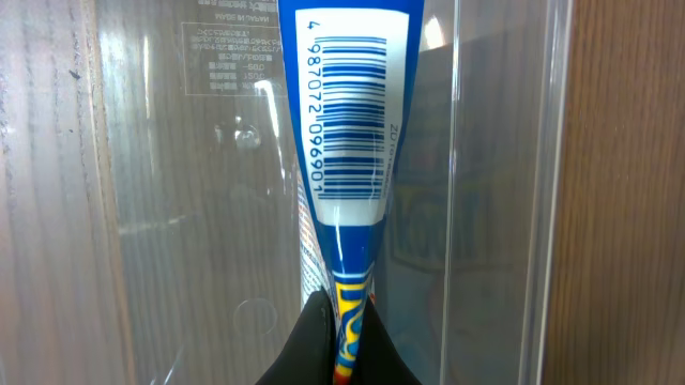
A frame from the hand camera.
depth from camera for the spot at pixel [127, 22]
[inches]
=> 5.4 inches
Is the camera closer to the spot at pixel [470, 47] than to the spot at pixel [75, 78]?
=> No
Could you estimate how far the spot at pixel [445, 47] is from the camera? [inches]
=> 6.8 inches
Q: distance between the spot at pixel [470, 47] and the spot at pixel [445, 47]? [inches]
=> 0.6 inches
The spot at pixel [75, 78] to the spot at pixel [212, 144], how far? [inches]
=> 2.2 inches
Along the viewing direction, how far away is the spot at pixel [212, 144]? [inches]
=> 6.0 inches
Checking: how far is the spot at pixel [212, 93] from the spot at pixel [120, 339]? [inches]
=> 4.6 inches
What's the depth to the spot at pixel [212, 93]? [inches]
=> 5.9 inches
